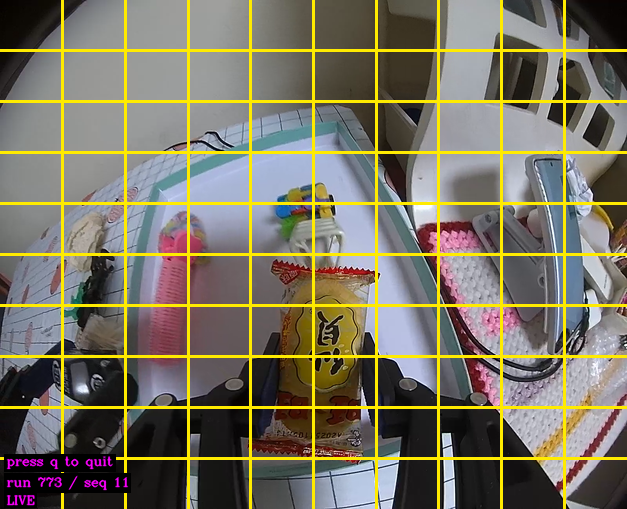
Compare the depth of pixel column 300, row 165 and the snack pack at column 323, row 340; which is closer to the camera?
That's the snack pack at column 323, row 340.
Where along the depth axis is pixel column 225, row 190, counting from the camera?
Looks like 0.237 metres.
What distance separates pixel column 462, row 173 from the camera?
Roughly 0.189 metres.
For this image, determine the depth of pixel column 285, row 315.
It's roughly 0.111 metres from the lens.
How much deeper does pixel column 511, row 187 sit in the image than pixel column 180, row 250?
Pixel column 511, row 187 is 0.029 metres farther back.
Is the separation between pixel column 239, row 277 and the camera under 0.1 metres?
No.
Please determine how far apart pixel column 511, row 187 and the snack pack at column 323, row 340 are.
Roughly 0.270 metres.
